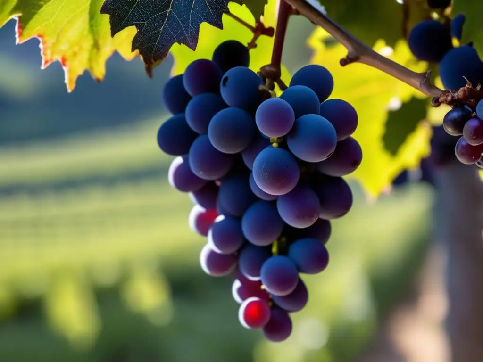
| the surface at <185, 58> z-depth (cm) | 31.8 |
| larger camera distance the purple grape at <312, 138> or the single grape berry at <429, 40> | single grape berry |
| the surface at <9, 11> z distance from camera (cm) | 28.0 |
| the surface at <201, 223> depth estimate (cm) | 30.6 |
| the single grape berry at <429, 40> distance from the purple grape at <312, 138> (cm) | 9.2 |
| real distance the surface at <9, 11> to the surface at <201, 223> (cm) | 11.0 |
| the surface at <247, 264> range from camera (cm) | 27.8 |
